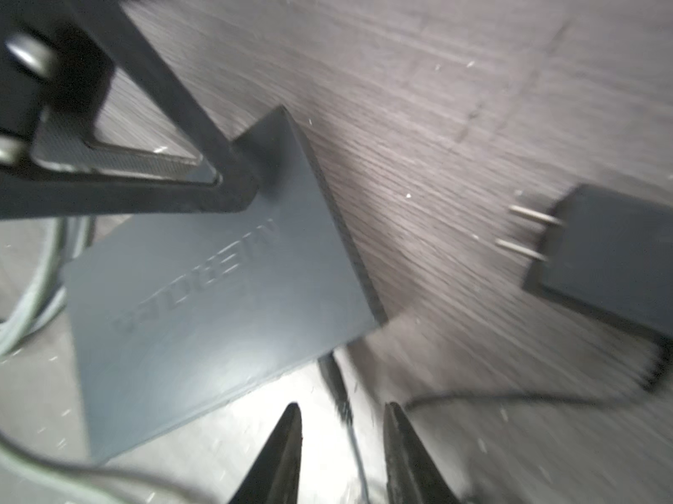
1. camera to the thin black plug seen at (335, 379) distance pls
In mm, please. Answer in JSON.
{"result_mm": 129}
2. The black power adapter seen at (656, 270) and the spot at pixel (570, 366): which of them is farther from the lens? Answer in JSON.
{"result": "spot at pixel (570, 366)"}
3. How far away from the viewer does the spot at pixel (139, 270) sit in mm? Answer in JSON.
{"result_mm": 143}
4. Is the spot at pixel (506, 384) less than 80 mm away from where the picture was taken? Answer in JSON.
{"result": false}
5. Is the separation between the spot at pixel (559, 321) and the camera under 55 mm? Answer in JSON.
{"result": false}
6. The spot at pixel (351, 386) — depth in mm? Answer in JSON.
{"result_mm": 127}
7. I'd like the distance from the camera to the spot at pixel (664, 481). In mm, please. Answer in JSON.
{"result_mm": 90}
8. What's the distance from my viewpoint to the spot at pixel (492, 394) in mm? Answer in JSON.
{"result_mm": 109}
